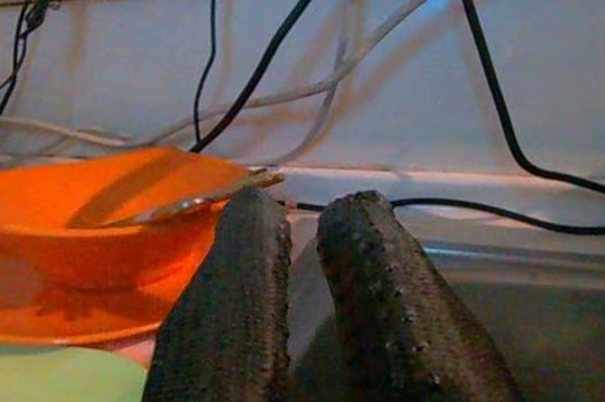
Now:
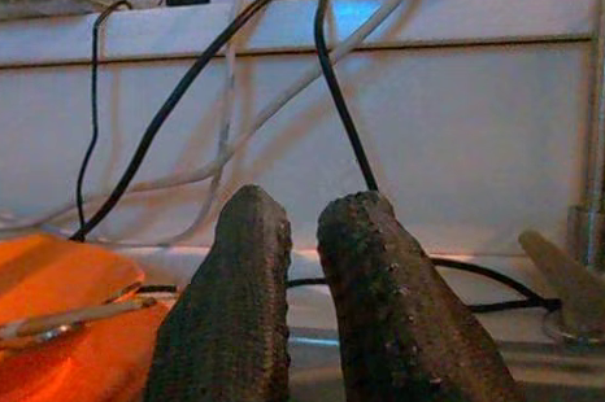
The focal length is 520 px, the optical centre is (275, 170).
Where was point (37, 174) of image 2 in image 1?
[154, 95]
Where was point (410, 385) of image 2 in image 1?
on the gripper
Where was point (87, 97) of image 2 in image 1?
[204, 19]
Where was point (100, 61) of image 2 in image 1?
out of view
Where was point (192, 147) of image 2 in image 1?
[306, 66]
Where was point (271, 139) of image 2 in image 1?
[387, 57]
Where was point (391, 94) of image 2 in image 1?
[516, 8]
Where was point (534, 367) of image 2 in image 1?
out of view
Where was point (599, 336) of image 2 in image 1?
out of view
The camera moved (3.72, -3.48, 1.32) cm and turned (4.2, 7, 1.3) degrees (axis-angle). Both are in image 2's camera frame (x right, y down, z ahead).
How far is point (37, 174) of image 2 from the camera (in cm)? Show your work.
In image 1: (154, 95)
Lens distortion: small
With the camera's turn undone = (154, 95) rotated by (-4.2, -7, -1.3) degrees = (85, 135)
Parallax in x = 85 - 37 = 48 px
Pixels from centre = 85 - 275 = -190 px
Depth = (focal length * move right - pixels from centre * move ahead) / parallax = (520 * 3.72 - (-190) * 1.32) / 48 = (1934.4 - (-250.8)) / 48 = 2185.2 / 48 = 45.5 cm
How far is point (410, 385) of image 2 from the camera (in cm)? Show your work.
In image 1: it moves with the camera, so can't triangulate
Estimated depth: about 6.0 cm
